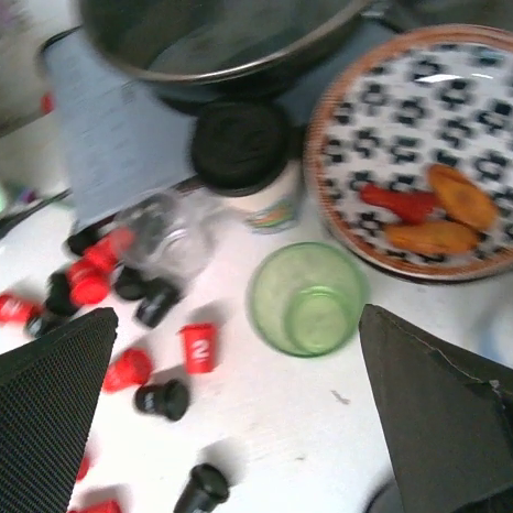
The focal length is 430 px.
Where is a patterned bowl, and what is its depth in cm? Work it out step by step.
Position in the image: (468, 98)
Edges: (445, 26), (445, 281)
Size in pixels = 281 − 26 = 255 px
True size ≈ 20.2 cm
Distance = focal length × true size ÷ size in pixels = 430 × 20.2 ÷ 255 = 34.1 cm
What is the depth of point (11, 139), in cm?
57.9
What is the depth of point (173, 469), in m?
0.38
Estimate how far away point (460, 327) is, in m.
0.35
